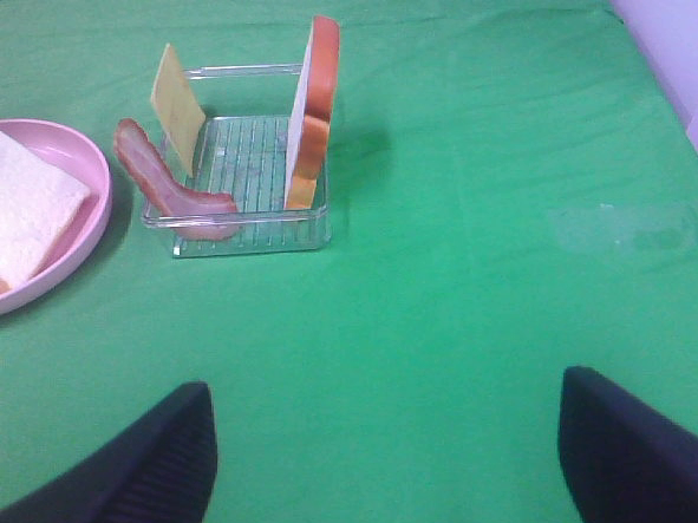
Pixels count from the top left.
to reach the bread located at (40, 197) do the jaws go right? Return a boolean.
False

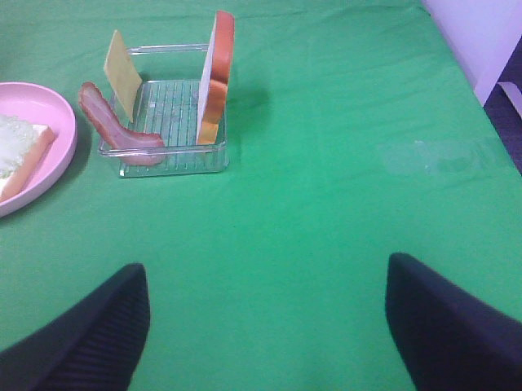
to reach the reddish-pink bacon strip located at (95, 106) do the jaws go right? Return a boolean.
False

